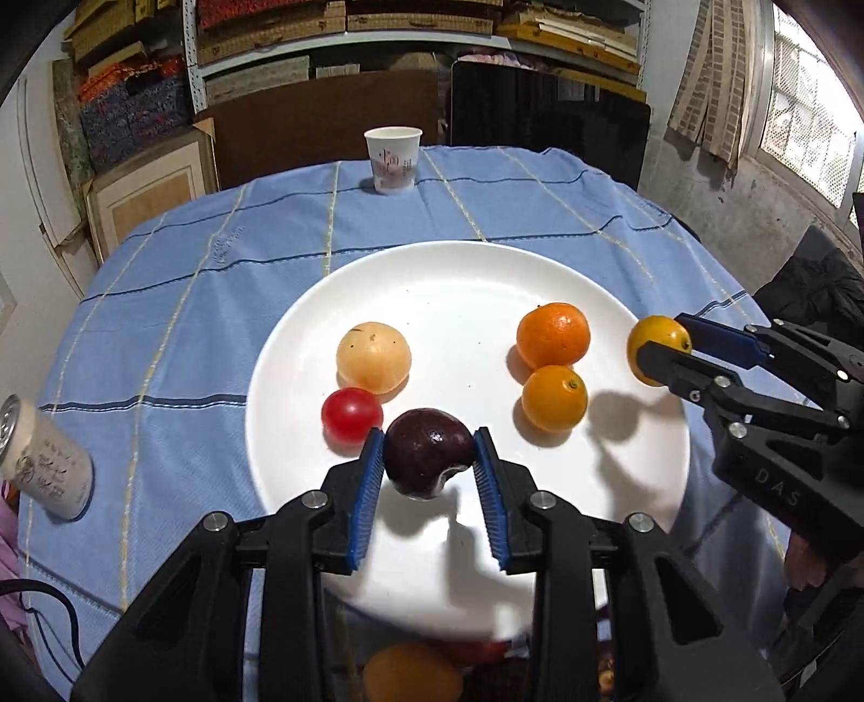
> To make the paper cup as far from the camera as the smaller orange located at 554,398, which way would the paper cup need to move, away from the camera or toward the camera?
Toward the camera
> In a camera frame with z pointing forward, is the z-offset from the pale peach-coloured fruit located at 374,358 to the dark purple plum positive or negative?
Negative
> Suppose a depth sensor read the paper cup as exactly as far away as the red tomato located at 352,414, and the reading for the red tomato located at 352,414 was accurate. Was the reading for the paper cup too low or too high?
Too low
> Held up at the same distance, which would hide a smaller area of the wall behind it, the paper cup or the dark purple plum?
The dark purple plum
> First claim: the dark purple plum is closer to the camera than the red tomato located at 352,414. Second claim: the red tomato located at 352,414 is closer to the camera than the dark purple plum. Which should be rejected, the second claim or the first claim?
The second claim
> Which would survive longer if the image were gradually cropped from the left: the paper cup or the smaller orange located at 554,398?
The smaller orange
